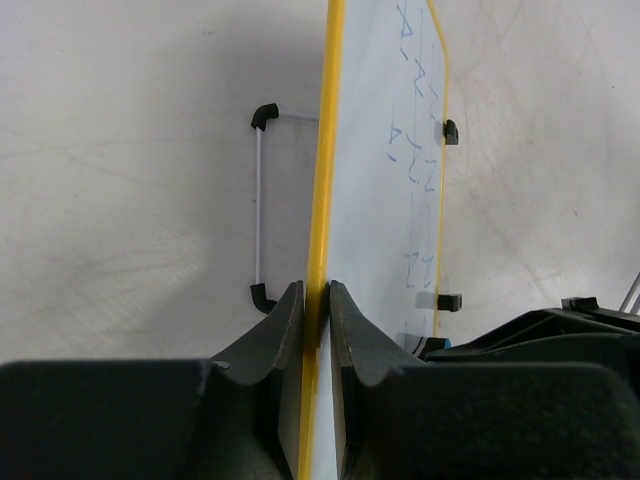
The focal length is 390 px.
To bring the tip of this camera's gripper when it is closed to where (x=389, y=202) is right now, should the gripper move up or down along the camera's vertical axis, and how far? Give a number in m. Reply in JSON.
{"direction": "up", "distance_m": 0.041}

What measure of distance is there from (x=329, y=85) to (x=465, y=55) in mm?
303

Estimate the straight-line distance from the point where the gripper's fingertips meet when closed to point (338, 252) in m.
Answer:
0.019

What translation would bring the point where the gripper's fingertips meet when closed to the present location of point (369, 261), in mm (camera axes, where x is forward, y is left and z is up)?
(41, -25, 10)

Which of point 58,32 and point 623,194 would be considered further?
point 623,194

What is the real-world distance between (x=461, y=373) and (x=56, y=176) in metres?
0.283

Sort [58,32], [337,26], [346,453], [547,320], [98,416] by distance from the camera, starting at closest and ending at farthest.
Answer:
[98,416], [346,453], [337,26], [547,320], [58,32]

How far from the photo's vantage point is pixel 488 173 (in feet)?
1.262

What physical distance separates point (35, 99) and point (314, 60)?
20.0 centimetres

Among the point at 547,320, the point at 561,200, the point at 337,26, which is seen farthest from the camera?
the point at 561,200

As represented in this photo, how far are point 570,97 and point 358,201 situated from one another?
1.324 ft

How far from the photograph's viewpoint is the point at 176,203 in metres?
0.271

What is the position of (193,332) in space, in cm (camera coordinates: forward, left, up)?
(26.8, 8.8, -5.9)

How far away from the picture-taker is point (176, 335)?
0.263 metres

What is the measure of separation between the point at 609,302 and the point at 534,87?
25.5 centimetres

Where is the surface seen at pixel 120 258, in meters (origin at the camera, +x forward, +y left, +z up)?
(0.255, 0.132, -0.008)

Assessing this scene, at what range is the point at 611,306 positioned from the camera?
17.37 inches

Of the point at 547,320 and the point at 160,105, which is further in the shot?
the point at 160,105

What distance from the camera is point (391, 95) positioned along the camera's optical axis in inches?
8.15

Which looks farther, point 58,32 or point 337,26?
point 58,32

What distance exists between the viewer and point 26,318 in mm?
233

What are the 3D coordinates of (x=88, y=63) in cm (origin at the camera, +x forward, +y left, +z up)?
(25.8, 15.5, 12.1)

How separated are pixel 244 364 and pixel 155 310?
211 mm

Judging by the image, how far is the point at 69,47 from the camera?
254mm

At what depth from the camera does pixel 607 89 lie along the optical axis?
466mm

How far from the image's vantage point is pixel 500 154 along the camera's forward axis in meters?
0.393

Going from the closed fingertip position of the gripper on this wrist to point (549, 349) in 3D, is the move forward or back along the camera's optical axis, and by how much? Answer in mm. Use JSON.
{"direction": "forward", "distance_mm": 41}
